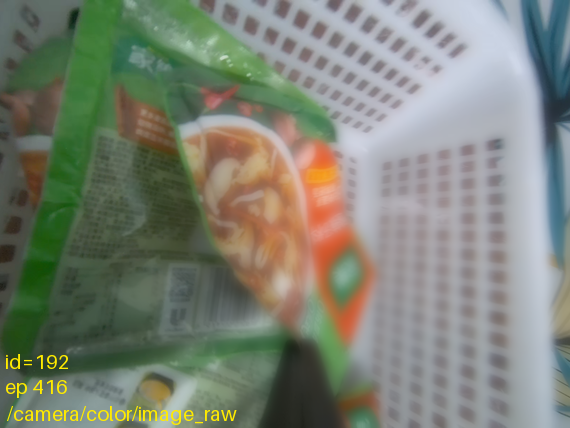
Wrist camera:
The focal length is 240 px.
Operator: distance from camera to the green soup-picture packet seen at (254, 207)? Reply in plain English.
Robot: It's roughly 4.1 inches from the lens.
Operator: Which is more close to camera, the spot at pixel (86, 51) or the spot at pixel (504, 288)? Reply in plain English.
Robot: The spot at pixel (86, 51) is closer to the camera.
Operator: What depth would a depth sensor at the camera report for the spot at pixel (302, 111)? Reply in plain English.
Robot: Its depth is about 5.4 inches.
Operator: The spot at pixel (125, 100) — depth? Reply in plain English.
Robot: I'd estimate 3.9 inches.
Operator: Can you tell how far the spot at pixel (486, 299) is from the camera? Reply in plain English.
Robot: 5.1 inches, roughly.
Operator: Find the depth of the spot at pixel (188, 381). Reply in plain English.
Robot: I'd estimate 4.9 inches.
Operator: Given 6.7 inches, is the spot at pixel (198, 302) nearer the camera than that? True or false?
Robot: True
